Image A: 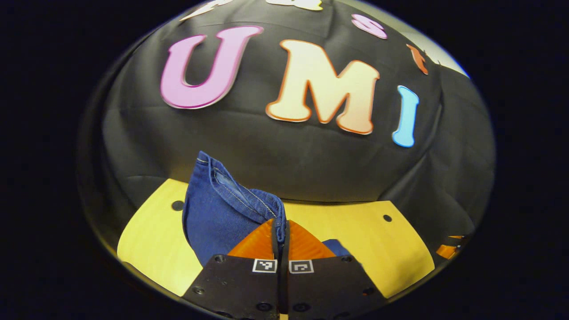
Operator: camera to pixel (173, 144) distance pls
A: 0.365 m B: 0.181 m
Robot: A
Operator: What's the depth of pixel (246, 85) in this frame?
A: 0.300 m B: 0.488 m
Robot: A
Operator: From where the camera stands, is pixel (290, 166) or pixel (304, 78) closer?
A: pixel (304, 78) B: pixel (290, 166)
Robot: A
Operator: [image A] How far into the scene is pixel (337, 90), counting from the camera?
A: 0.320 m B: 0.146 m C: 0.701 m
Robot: A
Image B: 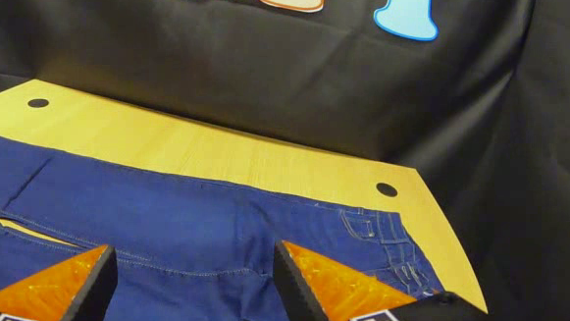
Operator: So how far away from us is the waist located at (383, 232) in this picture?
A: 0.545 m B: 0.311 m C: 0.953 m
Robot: A
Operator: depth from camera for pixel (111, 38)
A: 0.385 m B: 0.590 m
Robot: B
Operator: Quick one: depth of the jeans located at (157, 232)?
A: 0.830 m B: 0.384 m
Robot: B
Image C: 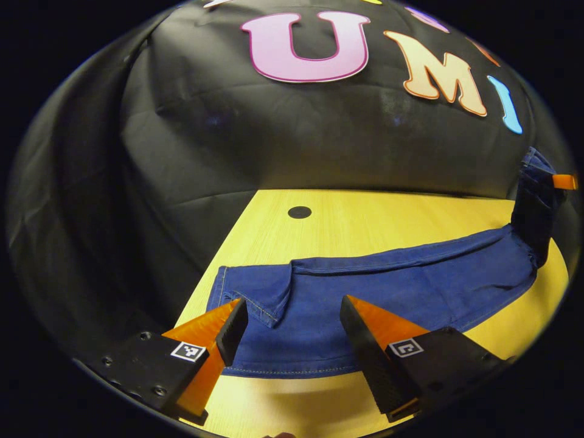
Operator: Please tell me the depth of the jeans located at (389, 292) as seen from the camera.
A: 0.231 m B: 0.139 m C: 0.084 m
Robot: A
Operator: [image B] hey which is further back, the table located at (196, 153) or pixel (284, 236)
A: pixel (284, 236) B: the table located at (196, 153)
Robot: B
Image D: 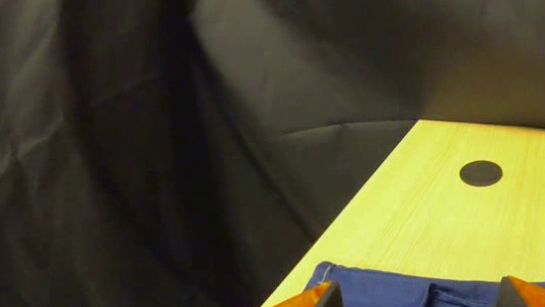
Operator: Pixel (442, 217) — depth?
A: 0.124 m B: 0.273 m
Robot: B
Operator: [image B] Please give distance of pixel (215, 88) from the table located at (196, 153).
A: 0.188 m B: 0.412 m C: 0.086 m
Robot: A
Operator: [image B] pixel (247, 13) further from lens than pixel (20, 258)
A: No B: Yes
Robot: B
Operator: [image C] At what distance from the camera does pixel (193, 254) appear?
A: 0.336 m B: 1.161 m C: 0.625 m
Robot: C
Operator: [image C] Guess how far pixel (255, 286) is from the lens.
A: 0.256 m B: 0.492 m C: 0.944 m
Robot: A
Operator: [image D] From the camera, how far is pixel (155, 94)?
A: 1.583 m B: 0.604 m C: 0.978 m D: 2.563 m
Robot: B
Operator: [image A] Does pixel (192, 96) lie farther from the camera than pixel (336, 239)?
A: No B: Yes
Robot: A
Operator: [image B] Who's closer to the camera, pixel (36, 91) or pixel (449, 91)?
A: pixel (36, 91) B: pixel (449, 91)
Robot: A
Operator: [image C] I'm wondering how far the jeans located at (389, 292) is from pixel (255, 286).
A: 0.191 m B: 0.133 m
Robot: A
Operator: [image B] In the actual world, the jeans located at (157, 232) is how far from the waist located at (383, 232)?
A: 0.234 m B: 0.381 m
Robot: B
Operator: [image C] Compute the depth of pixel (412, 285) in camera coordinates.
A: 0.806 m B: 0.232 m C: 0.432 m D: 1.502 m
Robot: B
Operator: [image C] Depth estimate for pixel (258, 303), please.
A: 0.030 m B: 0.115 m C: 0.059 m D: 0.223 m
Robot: D
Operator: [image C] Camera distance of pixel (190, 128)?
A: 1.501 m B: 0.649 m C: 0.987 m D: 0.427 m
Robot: D
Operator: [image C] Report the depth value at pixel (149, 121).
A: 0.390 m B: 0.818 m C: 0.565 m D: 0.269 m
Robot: A
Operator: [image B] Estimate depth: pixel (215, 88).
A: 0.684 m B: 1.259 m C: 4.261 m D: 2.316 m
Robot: A
